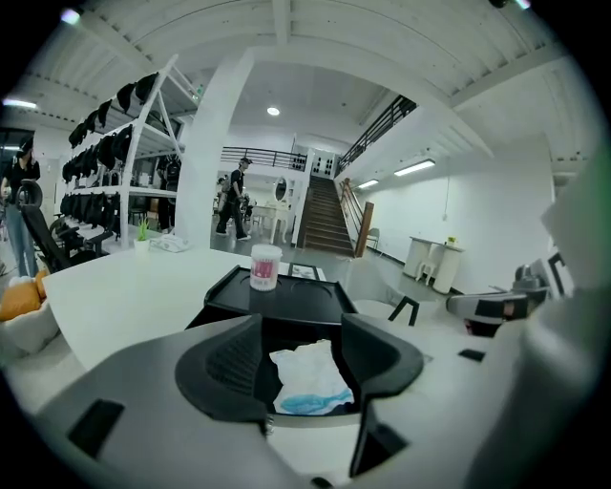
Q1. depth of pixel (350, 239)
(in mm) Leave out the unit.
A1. 3701

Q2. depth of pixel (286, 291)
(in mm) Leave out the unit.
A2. 270

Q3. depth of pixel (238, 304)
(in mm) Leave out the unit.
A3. 204

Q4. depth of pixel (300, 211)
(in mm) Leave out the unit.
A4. 3009

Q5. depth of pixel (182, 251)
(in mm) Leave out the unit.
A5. 500

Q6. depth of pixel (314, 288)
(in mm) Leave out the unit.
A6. 303

